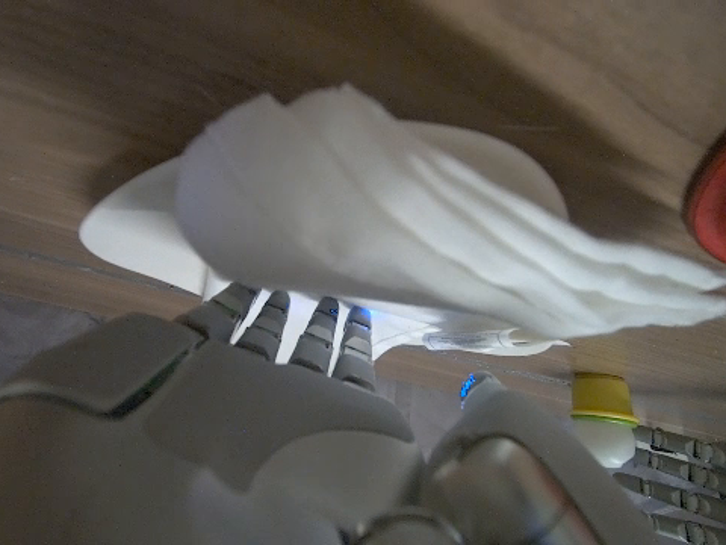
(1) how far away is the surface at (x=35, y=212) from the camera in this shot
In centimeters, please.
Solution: ~18.3 centimeters
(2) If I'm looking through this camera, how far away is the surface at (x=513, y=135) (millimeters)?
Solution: ~101 millimeters
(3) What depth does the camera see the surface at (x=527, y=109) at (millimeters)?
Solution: ~94 millimeters
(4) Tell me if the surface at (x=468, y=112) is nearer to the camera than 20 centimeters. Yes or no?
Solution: yes
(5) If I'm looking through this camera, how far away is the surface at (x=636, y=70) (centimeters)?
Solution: ~8.2 centimeters
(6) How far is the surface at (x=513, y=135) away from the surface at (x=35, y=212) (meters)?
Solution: ~0.253 meters
